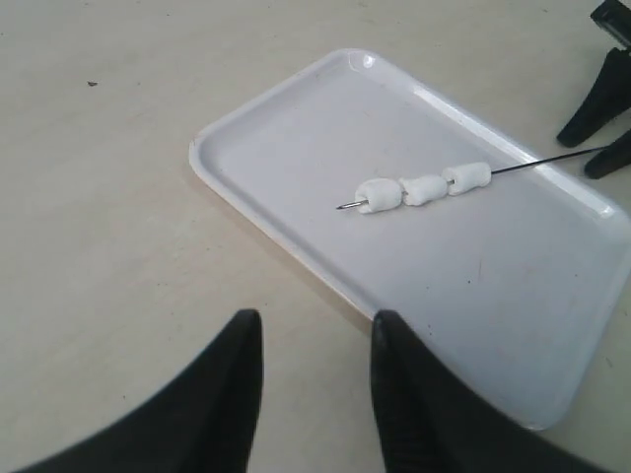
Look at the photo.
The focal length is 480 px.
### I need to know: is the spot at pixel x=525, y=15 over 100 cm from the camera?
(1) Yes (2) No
(2) No

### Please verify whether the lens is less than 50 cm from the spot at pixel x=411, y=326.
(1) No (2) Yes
(2) Yes

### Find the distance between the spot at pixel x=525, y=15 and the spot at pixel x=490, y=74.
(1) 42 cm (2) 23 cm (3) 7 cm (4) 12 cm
(4) 12 cm

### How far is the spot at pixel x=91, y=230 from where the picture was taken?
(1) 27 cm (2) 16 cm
(1) 27 cm

